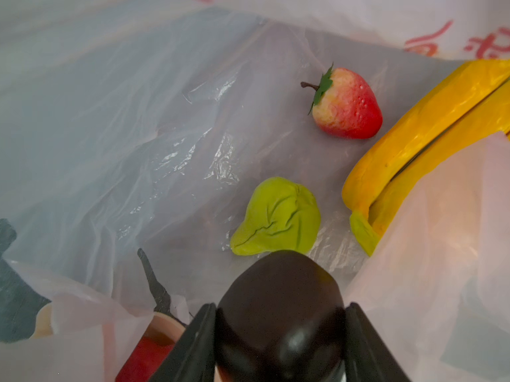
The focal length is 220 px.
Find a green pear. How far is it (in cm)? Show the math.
Position in the image: (278, 219)
Endpoints: (246, 208), (314, 242)
Apparent size = sqrt((314 - 246)^2 + (242 - 208)^2) = 76 px
Real size: about 6.6 cm
Distance = focal length * real size / apparent size = 220 * 6.6 / 76 = 19.1 cm
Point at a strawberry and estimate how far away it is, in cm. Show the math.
Position in the image: (346, 106)
Endpoints: (325, 74), (361, 139)
Apparent size = sqrt((361 - 325)^2 + (139 - 74)^2) = 74 px
Real size: about 7.2 cm
Distance = focal length * real size / apparent size = 220 * 7.2 / 74 = 21.4 cm
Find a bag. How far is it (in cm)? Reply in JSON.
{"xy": [131, 138], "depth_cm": 26.1}
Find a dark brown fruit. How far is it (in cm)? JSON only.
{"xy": [281, 310], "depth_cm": 8.2}
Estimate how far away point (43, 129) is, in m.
0.27
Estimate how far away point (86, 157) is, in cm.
26.1
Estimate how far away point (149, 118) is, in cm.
26.4
